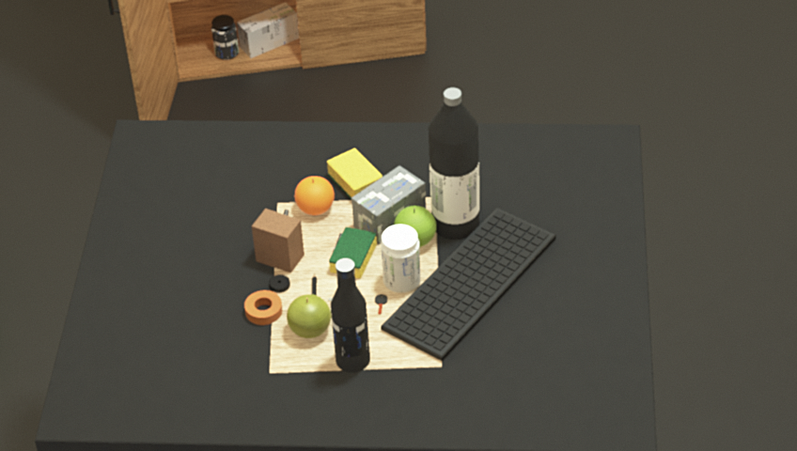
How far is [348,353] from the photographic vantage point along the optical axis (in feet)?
10.192

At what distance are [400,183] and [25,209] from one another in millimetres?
1764

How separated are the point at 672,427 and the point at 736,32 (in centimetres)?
147.1

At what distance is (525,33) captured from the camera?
5.276 m

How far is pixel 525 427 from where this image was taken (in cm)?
303.9

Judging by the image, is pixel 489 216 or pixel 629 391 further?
pixel 489 216

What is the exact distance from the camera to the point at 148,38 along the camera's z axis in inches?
189.44

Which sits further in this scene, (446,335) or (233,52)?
(233,52)

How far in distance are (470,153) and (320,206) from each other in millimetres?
322

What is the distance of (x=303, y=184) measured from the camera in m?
3.389

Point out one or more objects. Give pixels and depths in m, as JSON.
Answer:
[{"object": "sponge", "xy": [354, 249], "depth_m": 3.307}, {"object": "jar", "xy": [400, 258], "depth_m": 3.201}]

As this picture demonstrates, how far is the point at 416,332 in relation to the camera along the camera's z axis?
3.178 meters

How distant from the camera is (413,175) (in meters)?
3.377

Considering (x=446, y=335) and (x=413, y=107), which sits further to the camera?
(x=413, y=107)

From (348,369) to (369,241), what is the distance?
285mm

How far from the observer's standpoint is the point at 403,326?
125.52 inches

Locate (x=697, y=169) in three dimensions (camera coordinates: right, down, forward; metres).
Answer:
(0.785, -0.147, 4.840)

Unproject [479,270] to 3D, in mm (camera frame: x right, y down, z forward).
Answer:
(144, 79, 3278)
